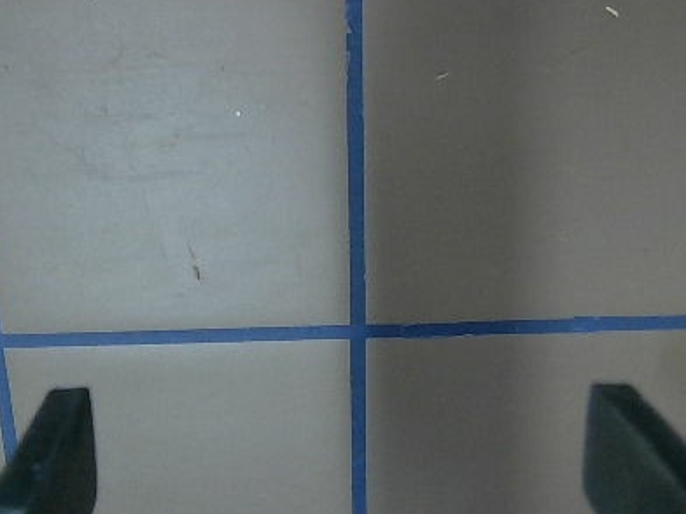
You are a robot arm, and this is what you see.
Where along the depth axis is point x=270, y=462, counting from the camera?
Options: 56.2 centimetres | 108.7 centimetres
56.2 centimetres
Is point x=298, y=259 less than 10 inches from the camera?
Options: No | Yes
No
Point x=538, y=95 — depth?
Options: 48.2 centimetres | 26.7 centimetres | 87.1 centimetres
48.2 centimetres
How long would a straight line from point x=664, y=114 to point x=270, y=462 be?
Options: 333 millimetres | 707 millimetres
333 millimetres
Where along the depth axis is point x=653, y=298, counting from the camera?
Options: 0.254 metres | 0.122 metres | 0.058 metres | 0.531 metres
0.531 metres
